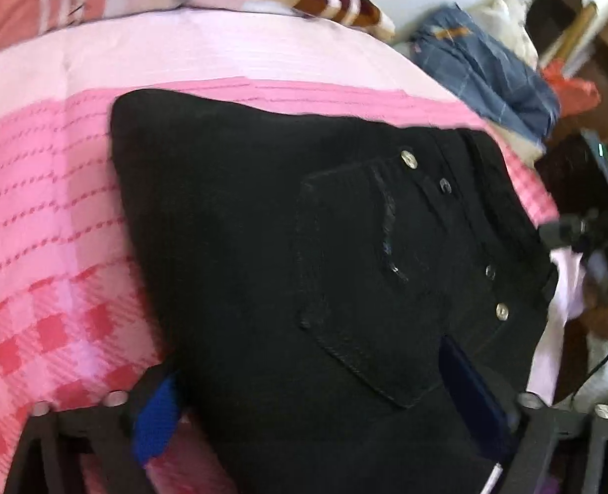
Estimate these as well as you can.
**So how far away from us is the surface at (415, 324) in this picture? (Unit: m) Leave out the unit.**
0.127

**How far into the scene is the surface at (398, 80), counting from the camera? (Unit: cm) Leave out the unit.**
39.8

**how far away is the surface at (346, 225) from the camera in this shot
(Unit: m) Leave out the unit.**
0.129

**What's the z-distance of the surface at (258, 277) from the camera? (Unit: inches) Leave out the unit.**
4.0

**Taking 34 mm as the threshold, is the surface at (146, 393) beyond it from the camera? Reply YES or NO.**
YES

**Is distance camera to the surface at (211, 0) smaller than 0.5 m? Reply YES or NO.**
YES

